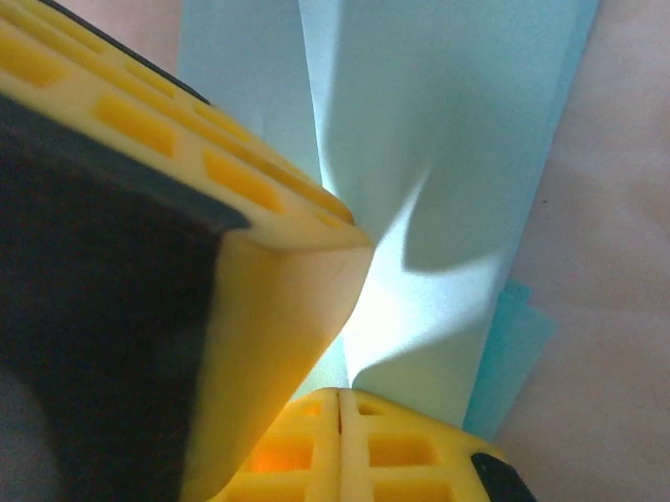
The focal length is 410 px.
More than 200 mm between the camera and the surface at (x=336, y=153)?
Options: Yes | No
No
How far do you reckon the surface at (x=336, y=153) is from the paper at pixel (x=450, y=126)?
Options: 40 mm | 25 mm | 64 mm
25 mm
So how far away from us is the paper at pixel (x=450, y=126) in this picture?
Options: 39 mm | 74 mm
74 mm
The surface at (x=345, y=457) to the surface at (x=339, y=421), how far?
12 mm
Is the surface at (x=345, y=457) less than 100 mm from the camera?
Options: Yes | No
Yes
